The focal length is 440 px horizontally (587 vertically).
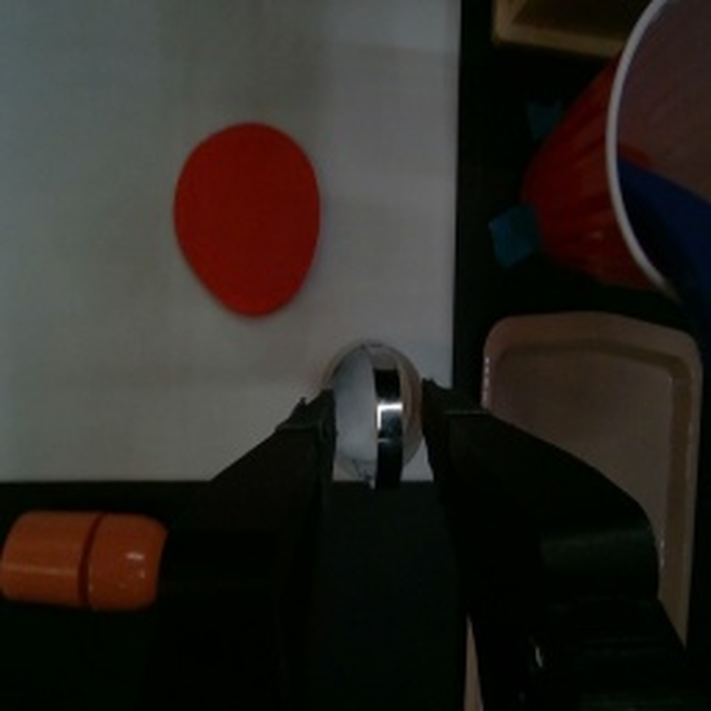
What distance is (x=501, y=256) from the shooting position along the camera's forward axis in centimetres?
27.4

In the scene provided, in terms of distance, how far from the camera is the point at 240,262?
24.7cm

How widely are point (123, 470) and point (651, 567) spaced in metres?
0.253

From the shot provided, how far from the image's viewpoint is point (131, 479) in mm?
248

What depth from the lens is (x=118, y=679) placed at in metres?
0.249

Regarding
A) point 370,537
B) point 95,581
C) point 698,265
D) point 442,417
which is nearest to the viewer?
point 442,417

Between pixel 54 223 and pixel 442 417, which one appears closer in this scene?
pixel 442 417

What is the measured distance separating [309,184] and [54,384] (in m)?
0.167

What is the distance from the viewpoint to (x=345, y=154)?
25.9 cm

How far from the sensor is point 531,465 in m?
0.089

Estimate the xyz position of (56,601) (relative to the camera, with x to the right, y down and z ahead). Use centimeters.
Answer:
(-15.0, 9.3, 21.8)

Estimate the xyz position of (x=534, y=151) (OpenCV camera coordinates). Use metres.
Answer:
(0.116, -0.098, 0.276)

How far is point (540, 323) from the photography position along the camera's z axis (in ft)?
0.887

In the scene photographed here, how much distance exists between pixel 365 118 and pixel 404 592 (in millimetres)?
218

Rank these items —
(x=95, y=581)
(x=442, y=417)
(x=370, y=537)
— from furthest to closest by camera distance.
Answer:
(x=370, y=537) > (x=95, y=581) > (x=442, y=417)

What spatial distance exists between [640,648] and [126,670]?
0.899ft

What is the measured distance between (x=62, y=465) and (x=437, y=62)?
0.283 metres

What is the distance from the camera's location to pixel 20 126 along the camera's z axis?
0.238 metres

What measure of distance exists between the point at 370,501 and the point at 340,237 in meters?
0.121

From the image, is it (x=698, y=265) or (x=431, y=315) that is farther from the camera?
(x=431, y=315)

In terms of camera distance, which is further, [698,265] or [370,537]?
[370,537]

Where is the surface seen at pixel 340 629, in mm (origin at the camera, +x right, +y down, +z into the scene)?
(-8, 125, 264)

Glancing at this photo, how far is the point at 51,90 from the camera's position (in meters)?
0.239
